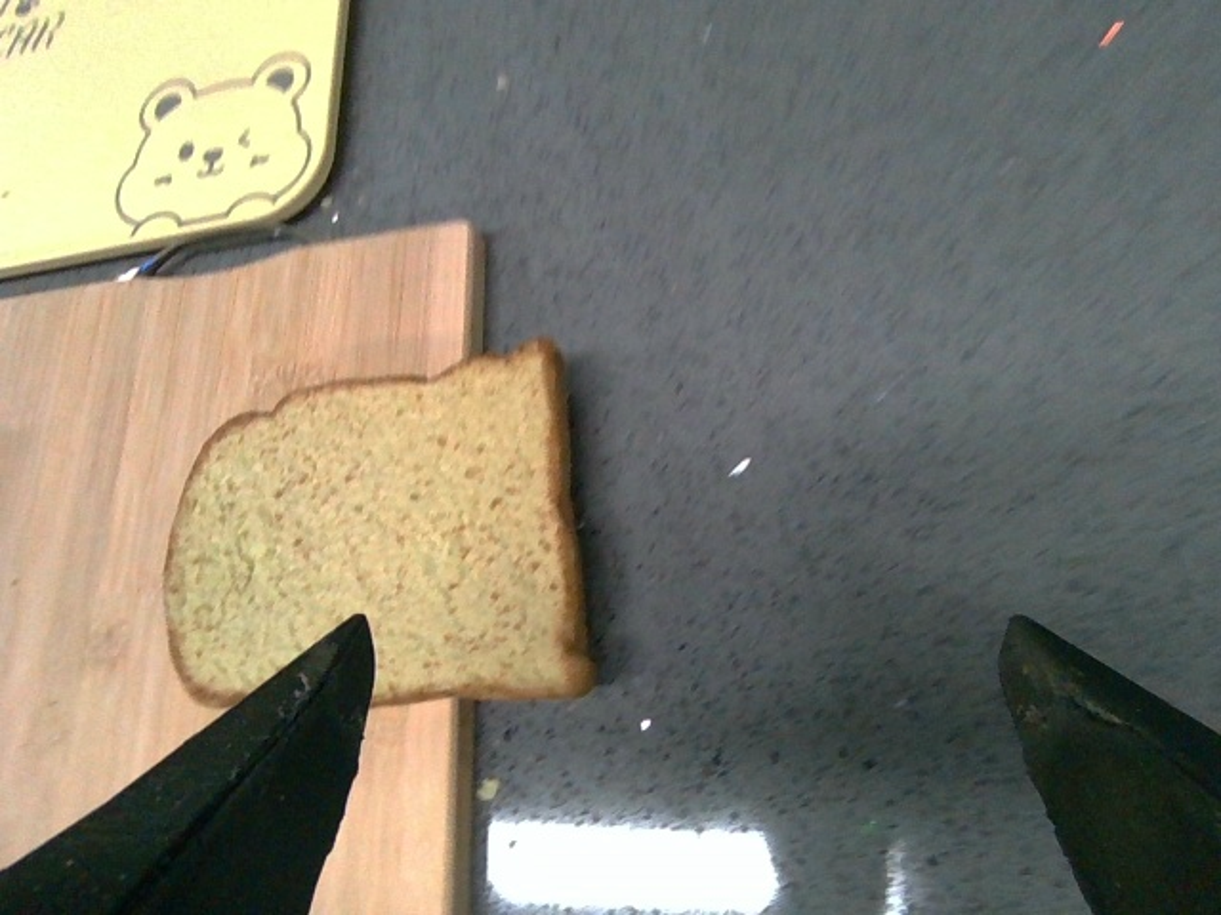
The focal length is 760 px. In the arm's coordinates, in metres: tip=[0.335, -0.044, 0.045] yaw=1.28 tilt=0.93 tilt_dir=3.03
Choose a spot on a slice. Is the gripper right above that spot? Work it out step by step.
Slice: pixel (405, 504)
Going straight down, the gripper lands at: (748, 718)
Gap right in the image ≈ -0.104 m
Gap up in the image ≈ 0.065 m
Image right, in the arm's axes = (cos(yaw), sin(yaw)) = (cos(1.28), sin(1.28)) = (0.287, 0.958)
Image up, in the arm's axes = (-sin(yaw), cos(yaw)) = (-0.958, 0.287)
Move = gap right * image right + gap up * image up = -0.104 * (0.287, 0.958) + 0.065 * (-0.958, 0.287) = (-0.092, -0.081) m
Goal = tip + move = (0.335, -0.044) + (-0.092, -0.081) = (0.243, -0.125) m
Length of the move = sqrt((-0.092)^2 + (-0.081)^2) = 0.123 m
Lined up (within 0.02 m)? 0.123 >= 0.02, so no
